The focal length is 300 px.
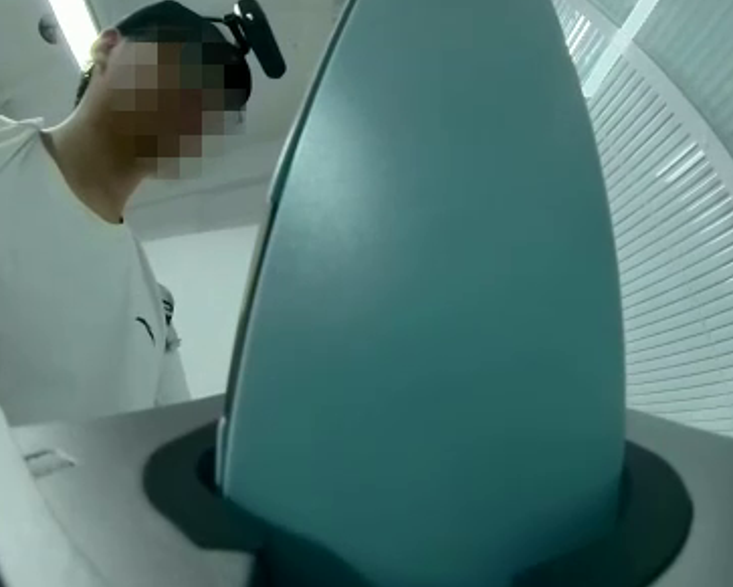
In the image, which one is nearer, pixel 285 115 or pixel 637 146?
pixel 637 146

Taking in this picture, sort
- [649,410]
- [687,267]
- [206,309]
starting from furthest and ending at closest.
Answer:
[206,309] → [649,410] → [687,267]

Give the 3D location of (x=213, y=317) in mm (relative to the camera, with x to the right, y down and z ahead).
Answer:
(-1066, 189, 2079)

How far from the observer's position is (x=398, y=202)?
0.062 meters

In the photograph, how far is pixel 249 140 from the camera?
8.099ft

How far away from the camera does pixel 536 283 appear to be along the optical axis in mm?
59

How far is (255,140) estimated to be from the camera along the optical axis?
8.211 feet

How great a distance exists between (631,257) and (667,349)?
0.188 m

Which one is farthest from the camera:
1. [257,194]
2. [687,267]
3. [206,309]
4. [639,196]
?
[257,194]

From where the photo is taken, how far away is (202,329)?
204.0 cm

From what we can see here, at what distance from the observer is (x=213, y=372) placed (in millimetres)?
1905

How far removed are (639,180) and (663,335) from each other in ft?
0.952

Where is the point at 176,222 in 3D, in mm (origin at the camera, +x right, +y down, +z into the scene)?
(-1627, -543, 2387)

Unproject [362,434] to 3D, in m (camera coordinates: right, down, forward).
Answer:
(-0.001, 0.027, 0.057)

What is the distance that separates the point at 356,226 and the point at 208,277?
8.079 feet

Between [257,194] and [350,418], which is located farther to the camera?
[257,194]

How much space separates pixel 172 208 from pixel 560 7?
295.5 cm

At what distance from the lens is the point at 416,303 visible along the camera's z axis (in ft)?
0.195

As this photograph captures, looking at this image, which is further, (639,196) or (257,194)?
(257,194)

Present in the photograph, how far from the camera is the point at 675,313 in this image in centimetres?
37.4

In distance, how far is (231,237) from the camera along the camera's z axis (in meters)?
2.374

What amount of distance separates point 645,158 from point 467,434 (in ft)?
1.979
